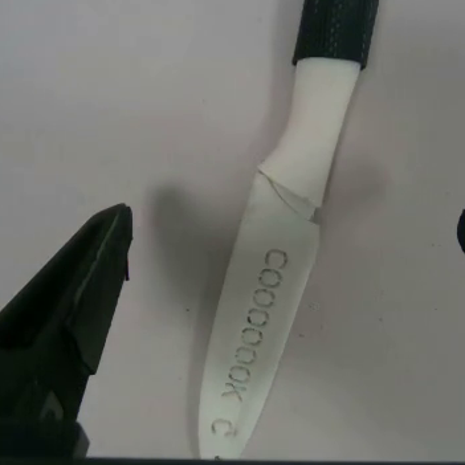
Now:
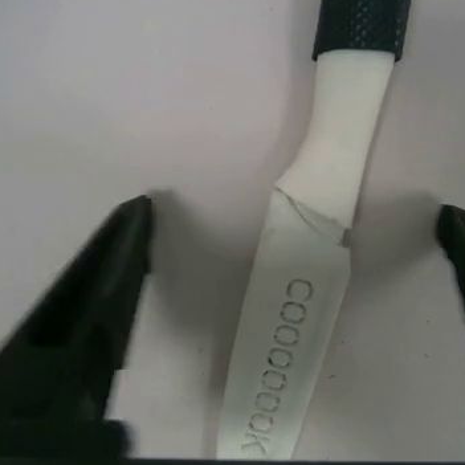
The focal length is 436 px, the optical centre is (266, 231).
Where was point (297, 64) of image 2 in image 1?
[279, 69]
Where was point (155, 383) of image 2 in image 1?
[147, 341]
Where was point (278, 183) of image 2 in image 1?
[261, 167]
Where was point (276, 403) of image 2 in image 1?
[253, 356]
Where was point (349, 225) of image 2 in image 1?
[319, 204]
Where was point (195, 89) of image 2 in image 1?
[191, 86]
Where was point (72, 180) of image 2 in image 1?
[80, 160]
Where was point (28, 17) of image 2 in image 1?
[47, 17]
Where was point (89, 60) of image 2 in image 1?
[99, 56]
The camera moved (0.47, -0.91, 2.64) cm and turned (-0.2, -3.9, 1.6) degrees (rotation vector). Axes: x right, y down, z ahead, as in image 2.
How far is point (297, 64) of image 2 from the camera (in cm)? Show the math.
In image 1: (279, 69)
Lens distortion: small
Corrected for the turn = (279, 69) rotated by (0.2, 3.9, -1.6) degrees = (304, 66)
Disparity in x = 304 - 297 = 7 px, too small to triangulate
Estimated depth ≈ 14.1 cm
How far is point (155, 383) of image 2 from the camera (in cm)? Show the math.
In image 1: (147, 341)
Lens distortion: small
Corrected for the turn = (147, 341) rotated by (0.2, 3.9, -1.6) degrees = (181, 340)
Disparity in y = 340 - 383 = -43 px
Pixels from centre = 340 - 231 = 109 px
Depth = (focal length * move down - pixels from centre * move ahead) / disparity = (436 * (-0.91) - 109 * 2.64) / (-43) = (-396.76 - 287.76) / (-43) = -684.52 / (-43) = 15.9 cm
